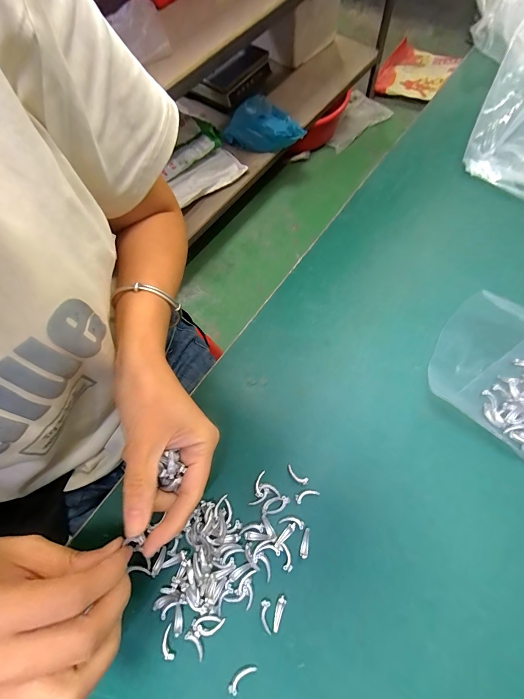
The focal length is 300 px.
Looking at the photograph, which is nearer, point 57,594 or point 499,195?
point 57,594

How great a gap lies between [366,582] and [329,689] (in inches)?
2.67

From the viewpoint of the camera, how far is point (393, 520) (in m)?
0.235

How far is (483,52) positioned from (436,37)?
1.620m

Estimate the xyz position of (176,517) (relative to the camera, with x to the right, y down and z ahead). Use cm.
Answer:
(-5.4, 10.6, 18.8)

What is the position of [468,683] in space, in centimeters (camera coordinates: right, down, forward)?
(13.7, 22.2, 19.7)

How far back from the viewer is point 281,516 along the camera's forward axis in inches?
9.29

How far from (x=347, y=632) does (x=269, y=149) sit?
1282 mm

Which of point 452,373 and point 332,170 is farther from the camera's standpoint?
point 332,170

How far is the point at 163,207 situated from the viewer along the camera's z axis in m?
0.304

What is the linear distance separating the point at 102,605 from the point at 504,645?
26.3cm

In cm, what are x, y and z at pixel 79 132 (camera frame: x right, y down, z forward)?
(-11.2, -13.3, 18.2)

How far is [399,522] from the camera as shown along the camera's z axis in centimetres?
23.4

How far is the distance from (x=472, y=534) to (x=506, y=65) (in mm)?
553

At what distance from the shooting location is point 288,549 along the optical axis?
0.745 ft

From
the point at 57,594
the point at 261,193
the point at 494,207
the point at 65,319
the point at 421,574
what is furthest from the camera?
the point at 261,193

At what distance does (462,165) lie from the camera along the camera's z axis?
350 mm

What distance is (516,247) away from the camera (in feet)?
1.012

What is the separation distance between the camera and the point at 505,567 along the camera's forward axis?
0.218m

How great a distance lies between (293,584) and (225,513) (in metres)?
0.070

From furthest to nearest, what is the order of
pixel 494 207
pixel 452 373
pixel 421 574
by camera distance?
pixel 494 207, pixel 452 373, pixel 421 574

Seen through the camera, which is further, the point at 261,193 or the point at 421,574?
the point at 261,193

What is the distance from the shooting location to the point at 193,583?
0.714ft
